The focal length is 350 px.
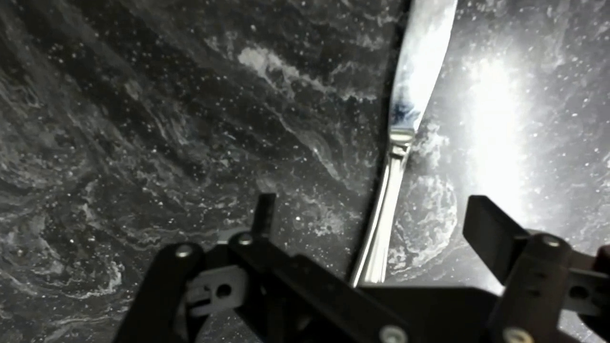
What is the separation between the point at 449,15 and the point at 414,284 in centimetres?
15.3

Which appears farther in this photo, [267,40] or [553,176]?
[553,176]

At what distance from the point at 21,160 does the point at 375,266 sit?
0.640ft

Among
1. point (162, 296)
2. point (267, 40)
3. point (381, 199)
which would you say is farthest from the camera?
point (381, 199)

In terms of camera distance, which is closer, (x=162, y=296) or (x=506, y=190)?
(x=162, y=296)

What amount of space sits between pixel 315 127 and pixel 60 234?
0.152 meters

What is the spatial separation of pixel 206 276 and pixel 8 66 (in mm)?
140

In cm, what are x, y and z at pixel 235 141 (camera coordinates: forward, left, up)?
(17.7, 3.6, 1.6)

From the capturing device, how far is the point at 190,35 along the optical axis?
15.7cm

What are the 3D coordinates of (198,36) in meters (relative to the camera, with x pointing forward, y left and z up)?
(0.157, 0.049, 0.061)

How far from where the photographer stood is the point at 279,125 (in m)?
0.175

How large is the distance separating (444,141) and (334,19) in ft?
0.272

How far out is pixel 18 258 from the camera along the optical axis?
198 mm

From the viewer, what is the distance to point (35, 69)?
0.159 metres

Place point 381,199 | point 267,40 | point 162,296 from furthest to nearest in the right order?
point 381,199 → point 267,40 → point 162,296

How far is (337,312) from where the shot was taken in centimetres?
7.7

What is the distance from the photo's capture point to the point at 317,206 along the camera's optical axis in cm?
19.4

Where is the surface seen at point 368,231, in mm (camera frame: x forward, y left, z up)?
(193, -34, -33)

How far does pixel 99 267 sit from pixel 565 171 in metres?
0.268

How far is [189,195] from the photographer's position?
187 mm

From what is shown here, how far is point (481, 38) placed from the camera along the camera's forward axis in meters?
0.163

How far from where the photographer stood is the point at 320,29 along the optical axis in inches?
6.22

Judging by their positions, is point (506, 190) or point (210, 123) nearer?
point (210, 123)
